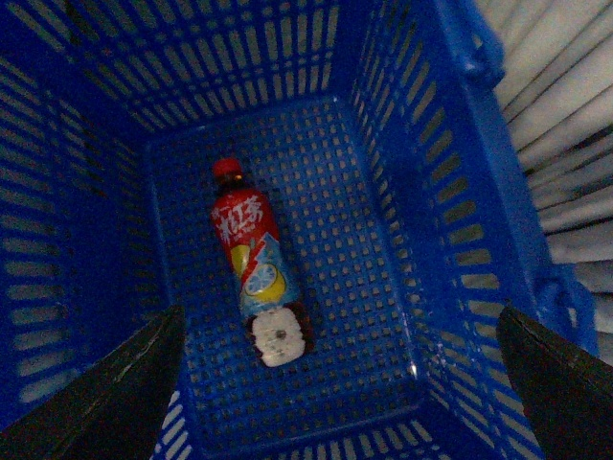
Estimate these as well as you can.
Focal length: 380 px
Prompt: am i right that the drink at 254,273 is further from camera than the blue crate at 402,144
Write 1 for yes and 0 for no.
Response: 1

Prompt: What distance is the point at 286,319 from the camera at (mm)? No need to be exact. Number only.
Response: 363

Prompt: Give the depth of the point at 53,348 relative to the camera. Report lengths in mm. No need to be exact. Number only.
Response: 265

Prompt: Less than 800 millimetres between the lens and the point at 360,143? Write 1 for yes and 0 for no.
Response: 1

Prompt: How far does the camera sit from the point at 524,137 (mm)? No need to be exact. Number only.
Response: 339

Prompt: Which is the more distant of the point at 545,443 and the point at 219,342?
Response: point at 219,342

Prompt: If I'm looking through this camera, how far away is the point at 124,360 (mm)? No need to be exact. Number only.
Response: 75

